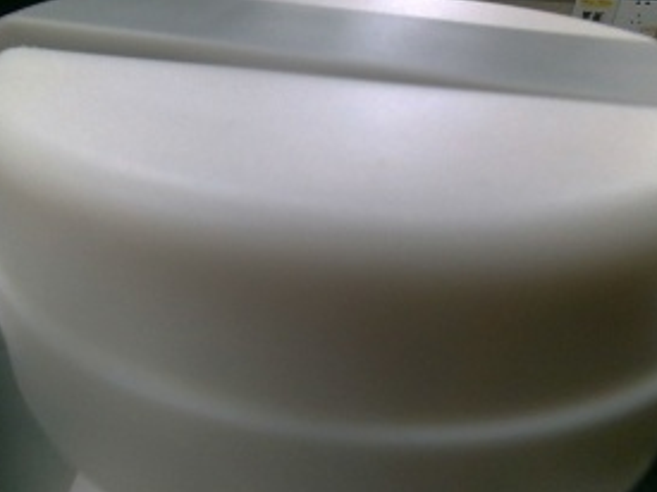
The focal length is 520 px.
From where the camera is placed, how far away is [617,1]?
1.268m

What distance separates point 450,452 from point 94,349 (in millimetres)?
40

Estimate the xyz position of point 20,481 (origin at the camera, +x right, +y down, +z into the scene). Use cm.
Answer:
(-4.5, 3.4, 7.0)

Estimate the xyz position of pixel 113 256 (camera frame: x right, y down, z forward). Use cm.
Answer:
(-2.2, 0.1, 5.0)

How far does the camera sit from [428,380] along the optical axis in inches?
2.15

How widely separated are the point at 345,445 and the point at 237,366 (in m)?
0.014

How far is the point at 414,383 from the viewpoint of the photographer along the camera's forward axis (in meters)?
0.055

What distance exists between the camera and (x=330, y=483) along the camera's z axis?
5.7 cm

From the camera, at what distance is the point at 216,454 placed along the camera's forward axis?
0.183ft

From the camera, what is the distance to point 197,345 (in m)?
0.052

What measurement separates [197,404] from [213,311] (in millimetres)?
11

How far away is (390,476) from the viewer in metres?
0.057

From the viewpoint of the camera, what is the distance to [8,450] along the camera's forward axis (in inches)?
2.66

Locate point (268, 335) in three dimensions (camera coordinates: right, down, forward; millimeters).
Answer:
(-6, 9, 51)

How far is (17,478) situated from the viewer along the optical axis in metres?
0.070

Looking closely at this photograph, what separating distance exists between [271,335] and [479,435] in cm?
2.6
